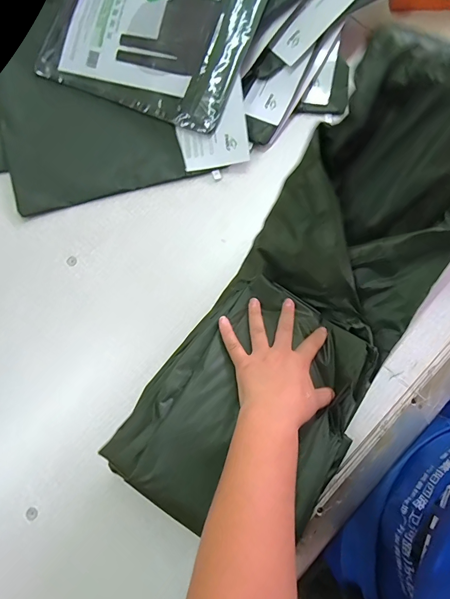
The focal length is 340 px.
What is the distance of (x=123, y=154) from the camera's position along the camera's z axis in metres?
0.536

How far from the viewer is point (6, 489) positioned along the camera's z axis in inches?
17.83

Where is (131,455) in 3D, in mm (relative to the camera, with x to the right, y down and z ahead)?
(-94, 161, 356)

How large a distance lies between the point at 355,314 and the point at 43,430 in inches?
17.24

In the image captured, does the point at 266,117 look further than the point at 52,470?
Yes

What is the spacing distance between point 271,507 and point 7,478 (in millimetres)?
378

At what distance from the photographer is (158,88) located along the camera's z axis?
53.1cm

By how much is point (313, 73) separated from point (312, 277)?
0.326m

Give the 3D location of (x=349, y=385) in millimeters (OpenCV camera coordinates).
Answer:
(150, 104, 391)

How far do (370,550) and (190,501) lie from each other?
22.8 cm

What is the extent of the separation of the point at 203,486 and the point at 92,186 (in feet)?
1.440

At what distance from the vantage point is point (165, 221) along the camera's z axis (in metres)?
0.513

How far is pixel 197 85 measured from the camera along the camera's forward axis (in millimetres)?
511

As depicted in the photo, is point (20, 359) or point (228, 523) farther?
point (20, 359)

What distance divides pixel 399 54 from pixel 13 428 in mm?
631

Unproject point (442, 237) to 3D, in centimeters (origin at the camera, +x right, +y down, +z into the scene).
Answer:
(25.6, -7.2, 38.1)

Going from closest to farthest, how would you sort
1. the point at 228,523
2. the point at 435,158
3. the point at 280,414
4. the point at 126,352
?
the point at 228,523 < the point at 280,414 < the point at 435,158 < the point at 126,352

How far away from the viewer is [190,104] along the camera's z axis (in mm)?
516

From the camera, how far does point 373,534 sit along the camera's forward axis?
388 mm

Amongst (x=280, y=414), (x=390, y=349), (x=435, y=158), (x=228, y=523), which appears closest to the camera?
(x=228, y=523)

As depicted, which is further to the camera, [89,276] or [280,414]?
[89,276]

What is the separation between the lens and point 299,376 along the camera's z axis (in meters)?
0.362

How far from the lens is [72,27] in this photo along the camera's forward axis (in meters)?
0.571
